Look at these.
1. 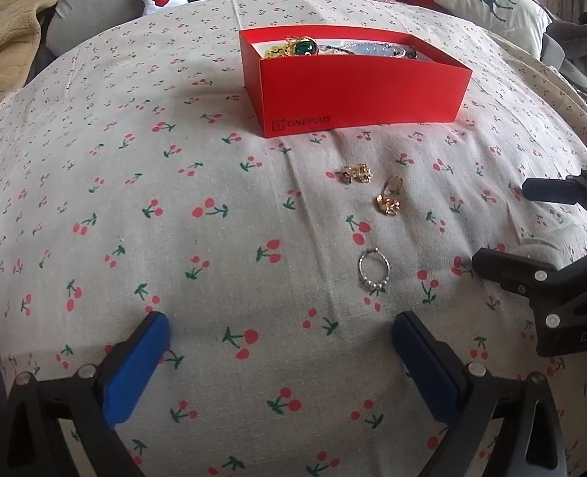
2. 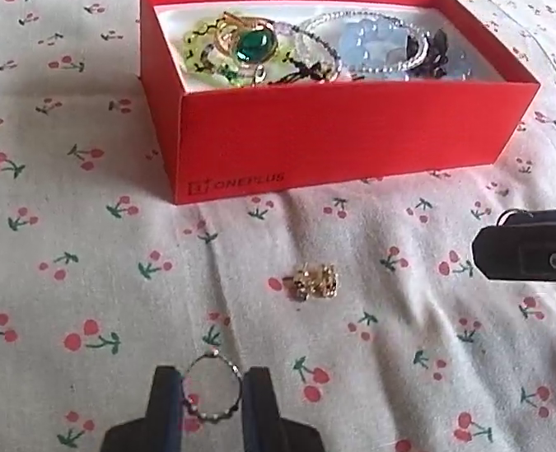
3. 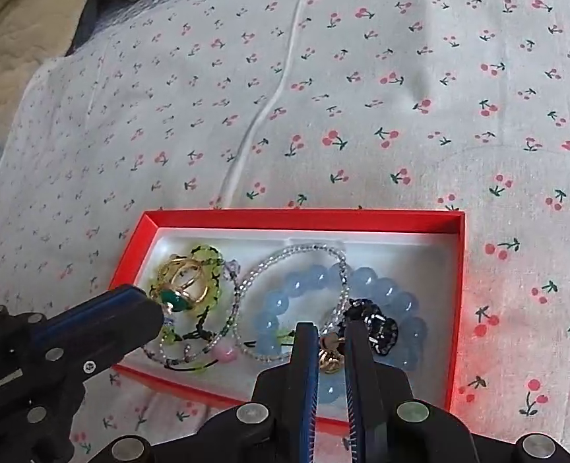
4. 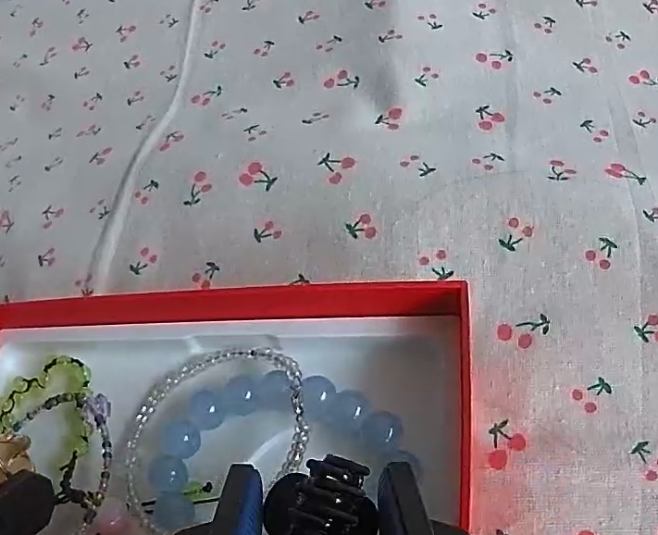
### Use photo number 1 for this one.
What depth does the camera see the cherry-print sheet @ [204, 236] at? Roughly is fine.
12cm

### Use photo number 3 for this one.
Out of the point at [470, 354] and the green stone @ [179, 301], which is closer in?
the point at [470, 354]

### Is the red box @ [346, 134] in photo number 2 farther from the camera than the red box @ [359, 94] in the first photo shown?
yes

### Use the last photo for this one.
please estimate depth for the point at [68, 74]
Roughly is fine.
35cm

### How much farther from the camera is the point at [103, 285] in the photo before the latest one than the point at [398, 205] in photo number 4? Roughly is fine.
6cm

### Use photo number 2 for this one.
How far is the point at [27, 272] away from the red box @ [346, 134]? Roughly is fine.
14cm

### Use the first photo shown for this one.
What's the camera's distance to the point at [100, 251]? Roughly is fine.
11cm

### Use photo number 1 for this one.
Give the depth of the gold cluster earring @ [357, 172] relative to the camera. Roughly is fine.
15cm

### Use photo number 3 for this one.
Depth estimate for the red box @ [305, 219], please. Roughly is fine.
19cm

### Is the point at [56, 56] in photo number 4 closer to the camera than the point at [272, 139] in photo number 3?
no

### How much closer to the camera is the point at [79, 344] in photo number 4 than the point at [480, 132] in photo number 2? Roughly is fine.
5cm

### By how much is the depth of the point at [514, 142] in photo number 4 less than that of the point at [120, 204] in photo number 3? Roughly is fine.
10cm

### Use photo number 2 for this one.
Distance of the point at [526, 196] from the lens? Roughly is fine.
25cm

